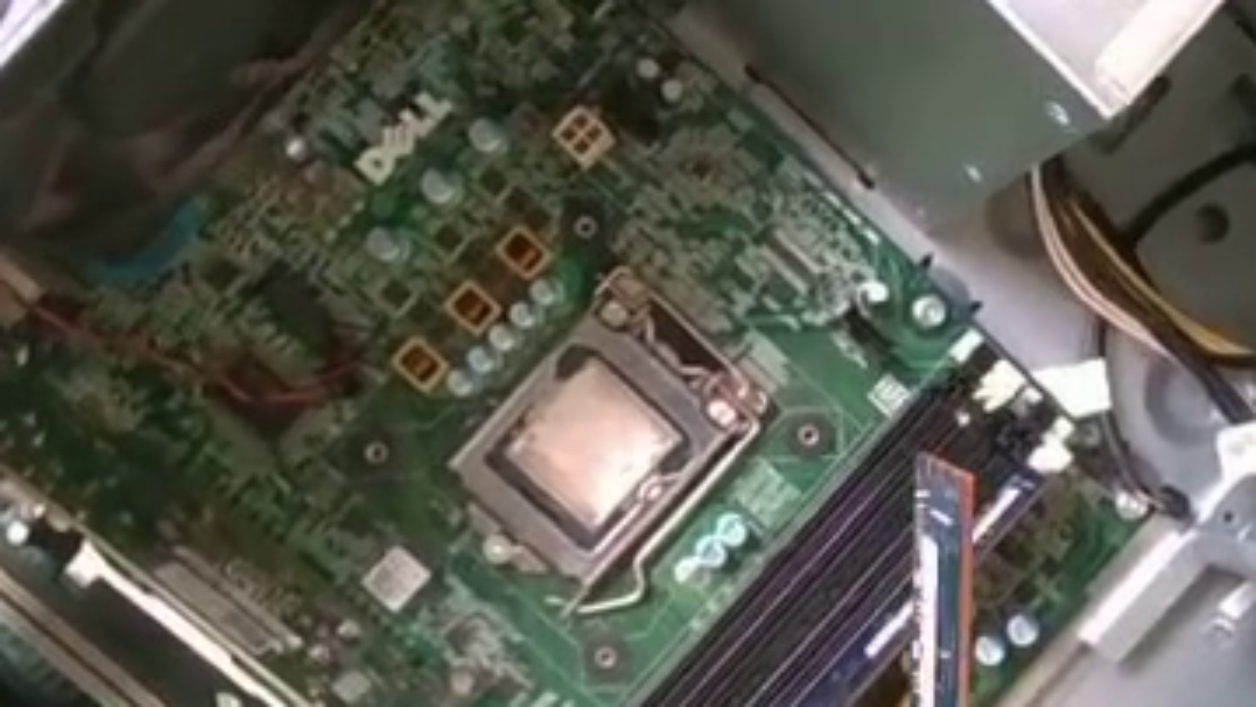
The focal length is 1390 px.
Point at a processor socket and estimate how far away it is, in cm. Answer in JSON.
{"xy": [634, 407], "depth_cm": 34.0}
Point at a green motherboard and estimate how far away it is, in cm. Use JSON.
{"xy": [512, 355], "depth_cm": 34.0}
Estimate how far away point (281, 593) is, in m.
0.307
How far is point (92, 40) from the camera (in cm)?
21.1
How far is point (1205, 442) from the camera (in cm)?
37.5
